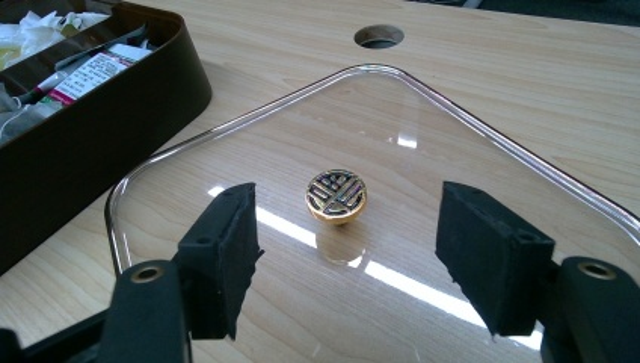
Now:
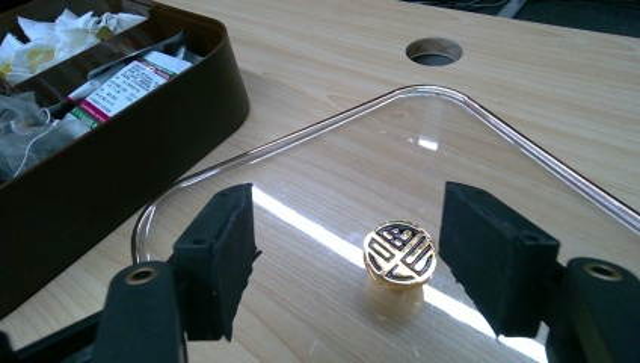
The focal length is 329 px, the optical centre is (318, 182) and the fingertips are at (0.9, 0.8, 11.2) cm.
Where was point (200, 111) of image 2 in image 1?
[163, 94]
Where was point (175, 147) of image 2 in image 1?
[142, 127]
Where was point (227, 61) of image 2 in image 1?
[186, 48]
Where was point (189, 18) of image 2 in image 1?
[150, 13]
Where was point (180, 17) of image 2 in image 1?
[141, 12]
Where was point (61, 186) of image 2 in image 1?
[34, 161]
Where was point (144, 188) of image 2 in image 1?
[115, 164]
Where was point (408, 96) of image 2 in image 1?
[354, 74]
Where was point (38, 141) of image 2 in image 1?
[10, 123]
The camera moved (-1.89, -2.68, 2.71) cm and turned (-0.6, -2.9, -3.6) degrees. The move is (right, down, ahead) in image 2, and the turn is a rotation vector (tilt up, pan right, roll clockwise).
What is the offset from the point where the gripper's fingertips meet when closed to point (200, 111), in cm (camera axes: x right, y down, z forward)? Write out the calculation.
Match in image 1: (163, 94)
Lens distortion: small
Corrected for the turn = (163, 94) rotated by (0.6, 2.9, 3.6) degrees = (188, 83)
Disparity in y = 83 - 111 = -28 px
Pixels from centre = 83 - 182 = -99 px
Depth = (focal length × move down - pixels from centre × move ahead) / disparity = (329 × (-2.68) - (-99) × 2.71) / (-28) = (-881.72 - (-268.29)) / (-28) = -613.43 / (-28) = 21.9 cm
Right of the camera = (x - centre x) × depth / focal length = (200 - 318) × 21.9 / 329 = -7.9 cm
Down from the camera = (y - centre y) × depth / focal length = (111 - 182) × 21.9 / 329 = -4.7 cm
Offset = (right, down, depth) - fingertips = (-7.9, -4.7, 21.9) - (0.9, 0.8, 11.2) = (-8.8, -5.5, 10.7) cm
Would the fingertips close on that exact spot? no
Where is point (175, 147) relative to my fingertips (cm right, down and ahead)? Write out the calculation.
Match in image 1: (142, 127)
Lens distortion: small
Corrected for the turn = (142, 127) rotated by (0.6, 2.9, 3.6) degrees = (166, 115)
Disparity in y = 115 - 147 = -32 px
Pixels from centre = 115 - 182 = -67 px
Depth = (focal length × move down - pixels from centre × move ahead) / disparity = (329 × (-2.68) - (-67) × 2.71) / (-32) = (-881.72 - (-181.57)) / (-32) = -700.15 / (-32) = 21.9 cm
Right of the camera = (x - centre x) × depth / focal length = (175 - 318) × 21.9 / 329 = -9.5 cm
Down from the camera = (y - centre y) × depth / focal length = (147 - 182) × 21.9 / 329 = -2.3 cm
Offset = (right, down, depth) - fingertips = (-9.5, -2.3, 21.9) - (0.9, 0.8, 11.2) = (-10.4, -3.1, 10.7) cm
Would the fingertips close on that exact spot? no
